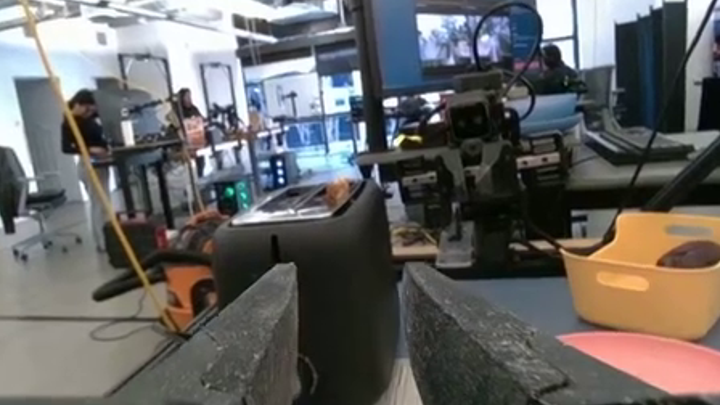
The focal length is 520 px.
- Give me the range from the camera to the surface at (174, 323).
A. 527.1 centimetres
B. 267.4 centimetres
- B. 267.4 centimetres
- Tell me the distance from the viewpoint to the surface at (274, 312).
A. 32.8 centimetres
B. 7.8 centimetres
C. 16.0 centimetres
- B. 7.8 centimetres
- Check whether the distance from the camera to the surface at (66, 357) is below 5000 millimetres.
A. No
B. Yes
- B. Yes
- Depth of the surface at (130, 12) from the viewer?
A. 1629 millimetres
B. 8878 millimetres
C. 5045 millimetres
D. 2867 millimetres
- C. 5045 millimetres
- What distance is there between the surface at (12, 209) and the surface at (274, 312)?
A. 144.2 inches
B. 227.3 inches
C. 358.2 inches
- B. 227.3 inches
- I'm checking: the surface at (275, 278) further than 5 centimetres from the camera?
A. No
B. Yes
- B. Yes
